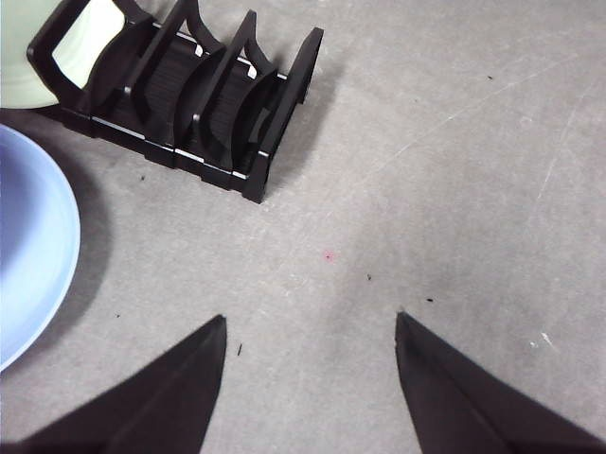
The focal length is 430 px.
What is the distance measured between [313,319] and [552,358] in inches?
7.87

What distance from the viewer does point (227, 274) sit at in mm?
326

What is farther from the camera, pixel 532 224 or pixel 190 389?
pixel 532 224

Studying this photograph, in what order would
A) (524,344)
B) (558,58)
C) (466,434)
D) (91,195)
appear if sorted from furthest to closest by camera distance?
(558,58), (524,344), (91,195), (466,434)

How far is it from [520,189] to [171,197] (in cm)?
31.2

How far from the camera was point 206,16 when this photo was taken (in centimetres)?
40.4

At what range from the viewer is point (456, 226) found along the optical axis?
0.38 metres

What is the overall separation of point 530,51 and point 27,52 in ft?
1.54

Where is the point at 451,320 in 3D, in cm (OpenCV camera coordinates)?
(11.3, 7.6, 34.5)

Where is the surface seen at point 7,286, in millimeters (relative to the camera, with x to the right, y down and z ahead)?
(-204, 41, 287)

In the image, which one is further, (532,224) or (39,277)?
(532,224)

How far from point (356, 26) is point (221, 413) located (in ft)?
1.23

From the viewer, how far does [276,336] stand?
1.039 feet

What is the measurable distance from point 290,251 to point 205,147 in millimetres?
103

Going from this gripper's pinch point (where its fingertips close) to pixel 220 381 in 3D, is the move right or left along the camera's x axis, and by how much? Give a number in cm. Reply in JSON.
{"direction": "left", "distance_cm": 2.5}

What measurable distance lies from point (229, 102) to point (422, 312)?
238mm

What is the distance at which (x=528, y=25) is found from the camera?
1.571 ft

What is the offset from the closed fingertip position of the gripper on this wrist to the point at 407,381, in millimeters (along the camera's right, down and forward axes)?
(23, 10, -15)

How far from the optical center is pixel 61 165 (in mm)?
331

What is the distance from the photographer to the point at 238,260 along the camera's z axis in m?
0.33

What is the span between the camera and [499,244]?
1.237ft

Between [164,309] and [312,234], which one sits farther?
[312,234]

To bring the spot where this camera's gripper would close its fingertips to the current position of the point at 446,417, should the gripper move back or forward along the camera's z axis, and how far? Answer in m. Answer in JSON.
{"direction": "back", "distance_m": 0.037}

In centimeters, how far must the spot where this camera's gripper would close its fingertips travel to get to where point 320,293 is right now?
21.2

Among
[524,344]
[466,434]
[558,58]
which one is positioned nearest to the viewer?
[466,434]

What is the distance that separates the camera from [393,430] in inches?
12.18

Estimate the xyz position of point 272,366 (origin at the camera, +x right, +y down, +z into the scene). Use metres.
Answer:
(-0.028, 0.102, 0.309)
